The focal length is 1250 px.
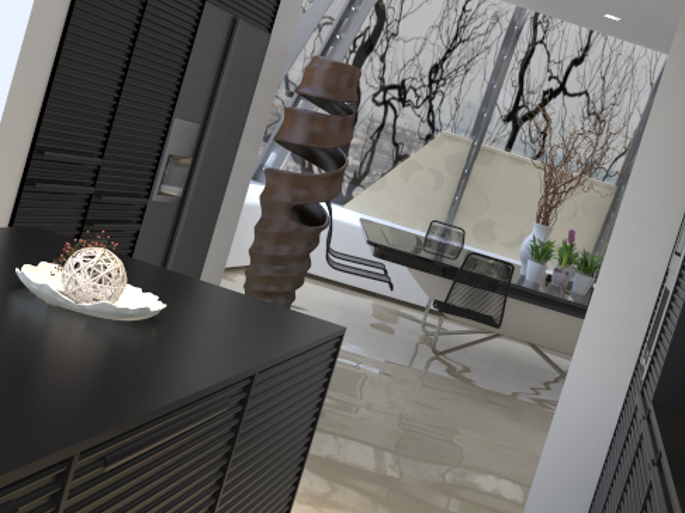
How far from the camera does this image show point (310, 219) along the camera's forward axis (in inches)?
314

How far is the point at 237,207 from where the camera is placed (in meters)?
7.16

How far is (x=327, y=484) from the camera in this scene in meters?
5.18

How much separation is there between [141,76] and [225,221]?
1.77 meters

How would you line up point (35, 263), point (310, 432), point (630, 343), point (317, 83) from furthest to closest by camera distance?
1. point (317, 83)
2. point (630, 343)
3. point (310, 432)
4. point (35, 263)

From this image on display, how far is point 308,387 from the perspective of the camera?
11.3ft

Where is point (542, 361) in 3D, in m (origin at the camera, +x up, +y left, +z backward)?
(-0.95, -1.79, -11.06)

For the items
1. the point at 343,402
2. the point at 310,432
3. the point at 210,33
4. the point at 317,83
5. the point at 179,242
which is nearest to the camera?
the point at 310,432

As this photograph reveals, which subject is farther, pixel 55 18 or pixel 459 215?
pixel 459 215

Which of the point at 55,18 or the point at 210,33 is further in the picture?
the point at 210,33

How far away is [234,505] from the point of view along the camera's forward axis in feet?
9.76

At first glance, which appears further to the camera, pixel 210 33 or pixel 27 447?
pixel 210 33

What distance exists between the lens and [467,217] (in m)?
12.5

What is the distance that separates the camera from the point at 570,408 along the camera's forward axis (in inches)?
216

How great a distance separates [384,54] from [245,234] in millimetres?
2417

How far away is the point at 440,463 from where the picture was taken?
612 cm

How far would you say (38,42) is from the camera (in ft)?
14.7

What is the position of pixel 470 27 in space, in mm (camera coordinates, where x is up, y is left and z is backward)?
(2183, -1221, -11841)

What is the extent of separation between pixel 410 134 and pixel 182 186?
6.32 m

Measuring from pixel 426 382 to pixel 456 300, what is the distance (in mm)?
1109

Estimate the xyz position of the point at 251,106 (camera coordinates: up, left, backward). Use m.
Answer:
(0.82, 0.49, -6.84)

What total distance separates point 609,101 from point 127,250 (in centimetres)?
732

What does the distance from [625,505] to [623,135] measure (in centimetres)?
869
